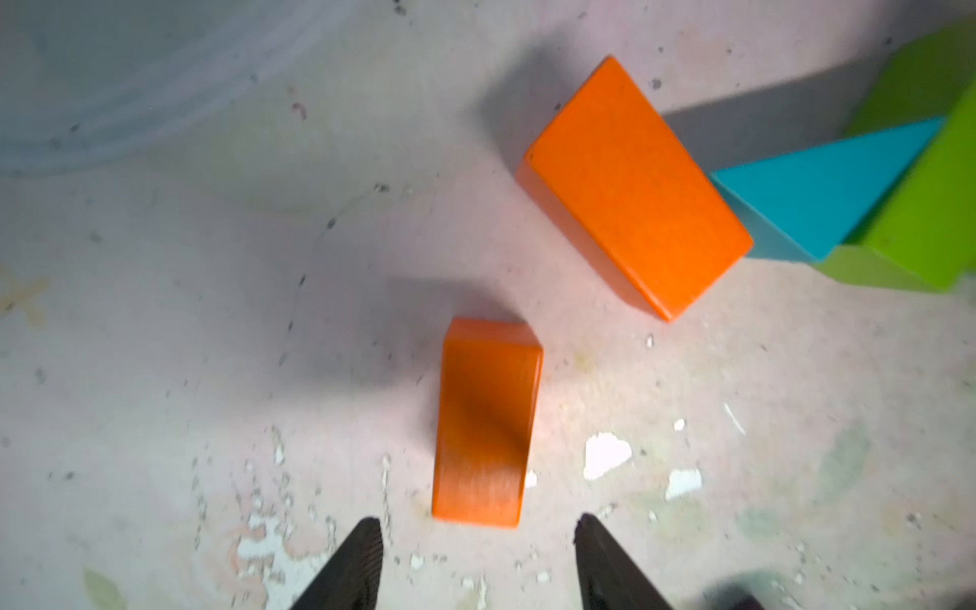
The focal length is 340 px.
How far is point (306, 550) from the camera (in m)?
0.15
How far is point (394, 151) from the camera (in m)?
0.11
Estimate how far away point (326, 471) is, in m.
0.14
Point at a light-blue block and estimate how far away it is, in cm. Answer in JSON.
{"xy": [801, 197], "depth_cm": 8.7}
